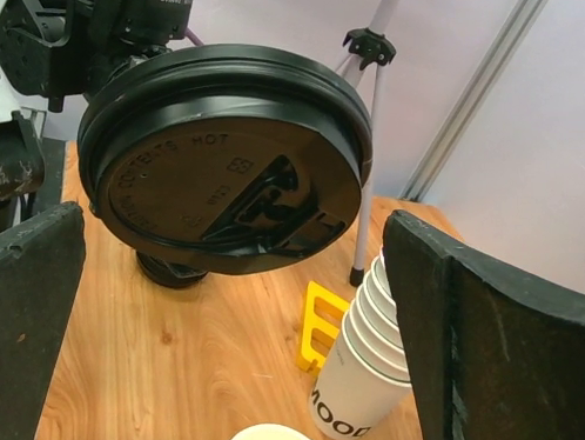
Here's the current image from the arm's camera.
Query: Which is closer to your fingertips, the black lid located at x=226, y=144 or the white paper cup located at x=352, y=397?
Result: the black lid
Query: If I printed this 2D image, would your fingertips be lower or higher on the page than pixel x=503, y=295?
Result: higher
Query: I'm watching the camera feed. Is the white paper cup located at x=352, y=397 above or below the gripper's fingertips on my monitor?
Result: below
